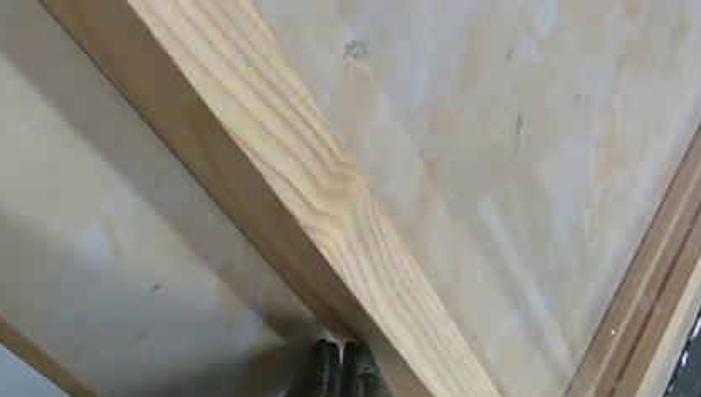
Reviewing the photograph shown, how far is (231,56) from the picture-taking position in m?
0.099

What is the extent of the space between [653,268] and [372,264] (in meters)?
0.195

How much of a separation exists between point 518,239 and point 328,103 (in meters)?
0.091

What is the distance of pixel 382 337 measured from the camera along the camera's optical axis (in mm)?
135

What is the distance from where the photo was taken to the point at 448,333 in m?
0.152

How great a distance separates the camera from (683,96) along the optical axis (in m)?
0.289

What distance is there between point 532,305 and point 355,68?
0.112m

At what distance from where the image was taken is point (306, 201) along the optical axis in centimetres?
11.3

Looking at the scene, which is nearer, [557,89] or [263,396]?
[263,396]

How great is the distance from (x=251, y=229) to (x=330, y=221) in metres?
0.016

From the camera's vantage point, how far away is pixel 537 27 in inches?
7.62

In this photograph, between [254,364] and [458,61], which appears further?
[458,61]

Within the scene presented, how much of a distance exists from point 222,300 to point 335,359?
2.4 centimetres

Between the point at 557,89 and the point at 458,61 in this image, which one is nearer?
the point at 458,61

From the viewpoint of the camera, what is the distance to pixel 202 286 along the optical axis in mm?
123

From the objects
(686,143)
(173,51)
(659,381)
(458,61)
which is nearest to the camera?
(173,51)

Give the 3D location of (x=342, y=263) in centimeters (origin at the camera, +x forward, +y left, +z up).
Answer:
(12.1, 0.2, -1.1)

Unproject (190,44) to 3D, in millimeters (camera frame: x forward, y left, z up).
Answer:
(94, 20, 19)

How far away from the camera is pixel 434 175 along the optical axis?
0.171 metres

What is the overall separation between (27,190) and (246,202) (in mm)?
33

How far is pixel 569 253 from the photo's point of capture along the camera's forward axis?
0.236 meters

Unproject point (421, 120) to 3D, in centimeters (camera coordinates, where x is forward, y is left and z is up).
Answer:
(16.4, -1.5, 1.7)

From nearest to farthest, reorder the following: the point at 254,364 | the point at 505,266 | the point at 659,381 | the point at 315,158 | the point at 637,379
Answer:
the point at 315,158, the point at 254,364, the point at 505,266, the point at 637,379, the point at 659,381
